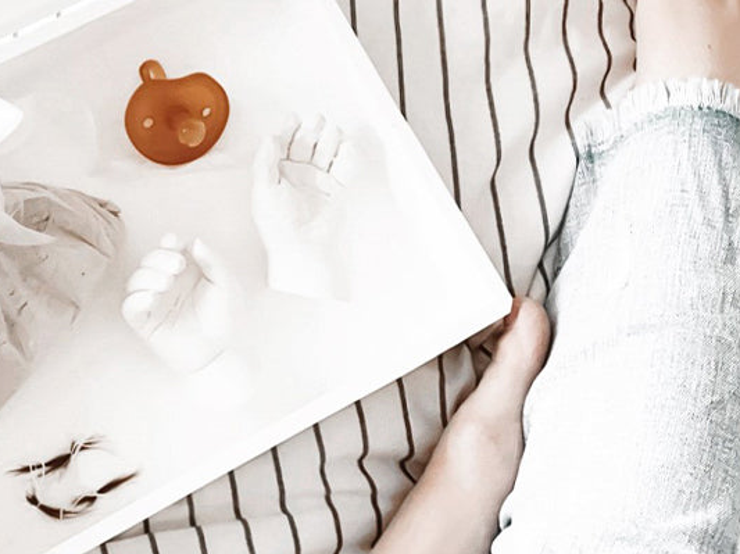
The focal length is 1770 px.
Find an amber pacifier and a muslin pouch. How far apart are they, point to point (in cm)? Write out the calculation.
Amber pacifier: at (175, 115), depth ≈ 76.9 cm
Muslin pouch: at (11, 297), depth ≈ 74.2 cm
Difference in the image plane ≈ 10.3 cm
Depth difference = 76.9 - 74.2 = 2.7 cm
Straight-line distance = √(difference in the image plane² + depth difference²) = √(10.3² + 2.7²) = 10.6 cm
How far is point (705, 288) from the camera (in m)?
0.777
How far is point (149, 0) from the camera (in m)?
0.777
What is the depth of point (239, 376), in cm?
74.6
